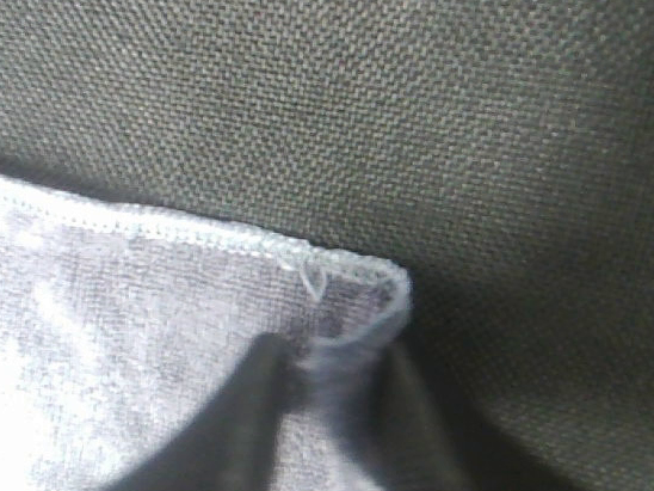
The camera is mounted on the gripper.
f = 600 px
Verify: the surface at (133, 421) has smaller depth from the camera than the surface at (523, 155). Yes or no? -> No.
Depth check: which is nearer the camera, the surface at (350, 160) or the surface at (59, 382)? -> The surface at (350, 160).
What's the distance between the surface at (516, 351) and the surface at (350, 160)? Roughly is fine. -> Approx. 5 centimeters.
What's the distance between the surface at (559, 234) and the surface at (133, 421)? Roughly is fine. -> Approx. 10 centimeters.
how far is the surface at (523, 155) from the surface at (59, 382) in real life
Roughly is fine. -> Approx. 11 centimeters.
